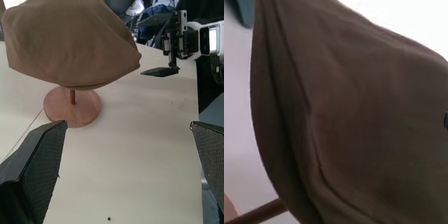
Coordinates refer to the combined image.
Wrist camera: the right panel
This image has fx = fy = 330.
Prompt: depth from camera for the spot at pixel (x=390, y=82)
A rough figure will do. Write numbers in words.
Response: fifteen centimetres

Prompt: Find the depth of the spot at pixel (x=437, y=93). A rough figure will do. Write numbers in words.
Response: fifteen centimetres

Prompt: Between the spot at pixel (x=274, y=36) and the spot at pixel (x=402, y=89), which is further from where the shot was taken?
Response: the spot at pixel (x=402, y=89)

